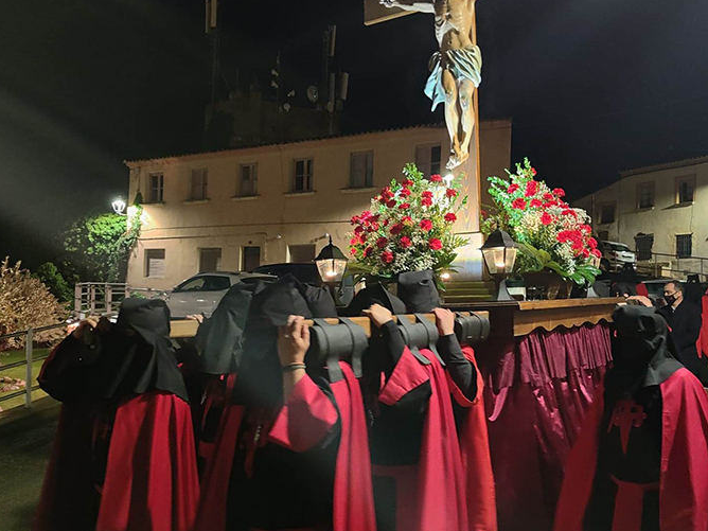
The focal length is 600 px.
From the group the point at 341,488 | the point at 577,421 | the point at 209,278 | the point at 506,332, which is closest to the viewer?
the point at 341,488

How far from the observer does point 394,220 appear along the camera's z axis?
17.5 feet

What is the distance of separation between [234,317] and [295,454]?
1.75 feet

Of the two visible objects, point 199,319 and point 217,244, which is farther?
point 217,244

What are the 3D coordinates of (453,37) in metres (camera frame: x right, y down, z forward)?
(1.26, -2.90, 7.54)

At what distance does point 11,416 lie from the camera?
24.0ft

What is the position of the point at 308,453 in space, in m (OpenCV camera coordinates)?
(-0.15, 0.62, 2.01)

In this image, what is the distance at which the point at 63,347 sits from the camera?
251 centimetres

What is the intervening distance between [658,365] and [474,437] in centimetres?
86

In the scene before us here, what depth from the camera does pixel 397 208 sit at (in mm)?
5367

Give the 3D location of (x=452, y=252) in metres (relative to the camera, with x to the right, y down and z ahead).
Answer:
(0.92, -0.12, 5.59)

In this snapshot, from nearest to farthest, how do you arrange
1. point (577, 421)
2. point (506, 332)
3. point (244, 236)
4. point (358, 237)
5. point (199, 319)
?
1. point (199, 319)
2. point (506, 332)
3. point (577, 421)
4. point (358, 237)
5. point (244, 236)

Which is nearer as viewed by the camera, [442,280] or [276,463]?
[276,463]

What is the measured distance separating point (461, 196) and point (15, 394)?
566 centimetres

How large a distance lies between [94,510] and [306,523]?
1.09 m

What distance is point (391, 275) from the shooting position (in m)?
5.29

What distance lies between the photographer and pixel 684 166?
1023 inches

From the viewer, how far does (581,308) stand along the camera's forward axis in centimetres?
410

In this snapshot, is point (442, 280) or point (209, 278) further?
point (209, 278)

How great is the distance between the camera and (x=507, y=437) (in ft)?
13.1

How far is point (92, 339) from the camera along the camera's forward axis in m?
2.46

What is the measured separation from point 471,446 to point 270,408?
0.94m

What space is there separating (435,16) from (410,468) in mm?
7006
